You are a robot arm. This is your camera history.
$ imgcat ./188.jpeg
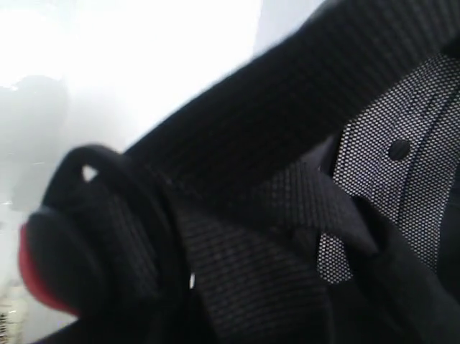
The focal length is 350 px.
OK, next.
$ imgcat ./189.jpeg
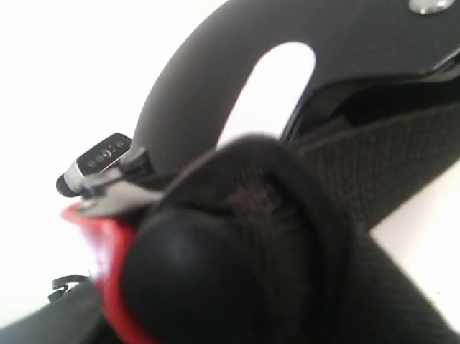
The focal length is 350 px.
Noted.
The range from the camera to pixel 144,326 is 0.063 metres.
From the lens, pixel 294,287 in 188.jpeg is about 0.073 metres away.
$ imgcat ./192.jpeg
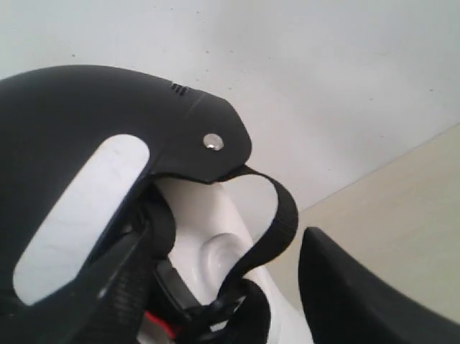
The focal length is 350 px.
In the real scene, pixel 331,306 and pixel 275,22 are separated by 0.466 metres, point to point.
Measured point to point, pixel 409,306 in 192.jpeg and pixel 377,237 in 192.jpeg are 0.476 metres apart.
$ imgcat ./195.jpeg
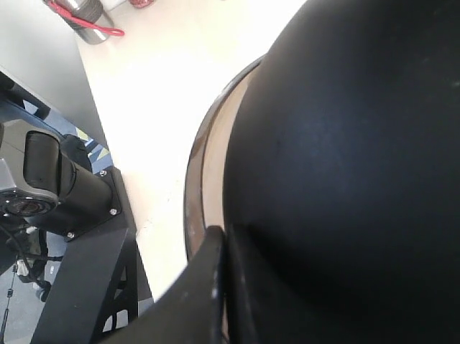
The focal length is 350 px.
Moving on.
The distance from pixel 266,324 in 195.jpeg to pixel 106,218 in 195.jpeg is 0.445 metres.
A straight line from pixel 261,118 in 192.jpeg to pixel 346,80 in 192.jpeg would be 0.157 metres long.
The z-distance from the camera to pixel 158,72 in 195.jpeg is 0.613 metres.
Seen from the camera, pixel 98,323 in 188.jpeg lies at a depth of 0.065 metres.
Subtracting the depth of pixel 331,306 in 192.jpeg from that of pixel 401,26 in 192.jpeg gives 0.363 metres.
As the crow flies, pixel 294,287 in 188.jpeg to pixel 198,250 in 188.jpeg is 0.021 metres.
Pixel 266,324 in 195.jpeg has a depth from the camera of 0.064 metres.
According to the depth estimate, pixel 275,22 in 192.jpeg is 0.495 metres from the camera.
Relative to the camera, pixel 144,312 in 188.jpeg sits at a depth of 0.068 metres.
